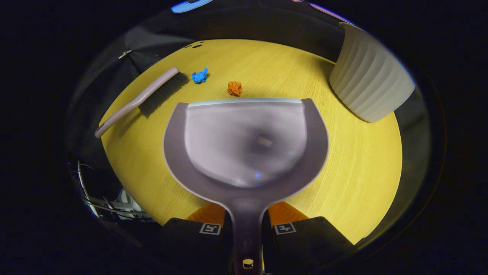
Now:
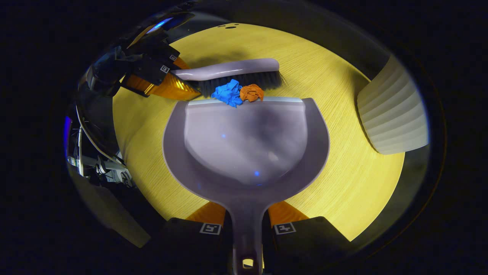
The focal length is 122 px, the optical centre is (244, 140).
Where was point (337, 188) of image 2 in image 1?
[344, 164]
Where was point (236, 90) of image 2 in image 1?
moved
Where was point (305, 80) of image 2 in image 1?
[279, 79]
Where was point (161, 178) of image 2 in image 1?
[174, 201]
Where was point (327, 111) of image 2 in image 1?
hidden
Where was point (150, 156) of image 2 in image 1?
[156, 182]
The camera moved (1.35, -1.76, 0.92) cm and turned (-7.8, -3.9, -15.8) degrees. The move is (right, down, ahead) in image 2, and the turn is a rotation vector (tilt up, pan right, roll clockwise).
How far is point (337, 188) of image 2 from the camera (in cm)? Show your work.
Same point in image 1: (344, 164)
Lens distortion: too large to triangulate
Estimated depth ≈ 14.3 cm
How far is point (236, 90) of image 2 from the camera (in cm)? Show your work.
Same point in image 1: it moved, so can't triangulate
Estimated depth ≈ 15.7 cm
